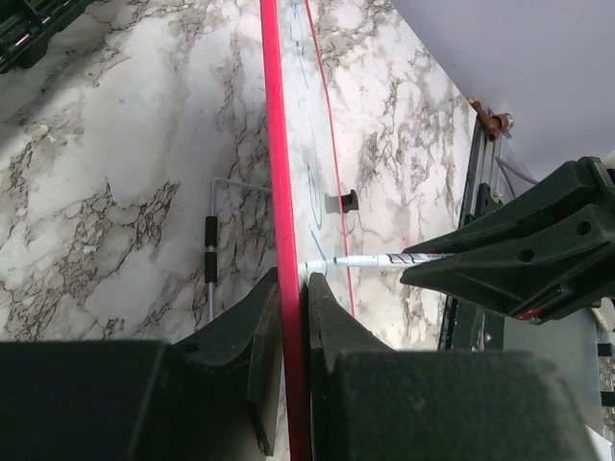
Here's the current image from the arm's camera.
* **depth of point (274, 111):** 5.2 in
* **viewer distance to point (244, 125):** 15.3 in
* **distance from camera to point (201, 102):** 14.3 in
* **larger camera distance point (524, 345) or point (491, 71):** point (491, 71)
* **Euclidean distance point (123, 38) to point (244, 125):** 5.1 in
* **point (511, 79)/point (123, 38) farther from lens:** point (511, 79)
